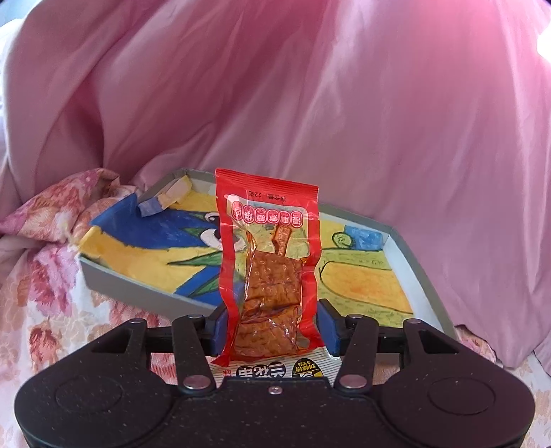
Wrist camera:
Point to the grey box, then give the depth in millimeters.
(x=137, y=288), 169 millimetres

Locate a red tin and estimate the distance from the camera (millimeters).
I can't find the red tin in this picture.

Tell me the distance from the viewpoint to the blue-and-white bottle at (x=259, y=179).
I'd need a view that shows the blue-and-white bottle, and this one doesn't.

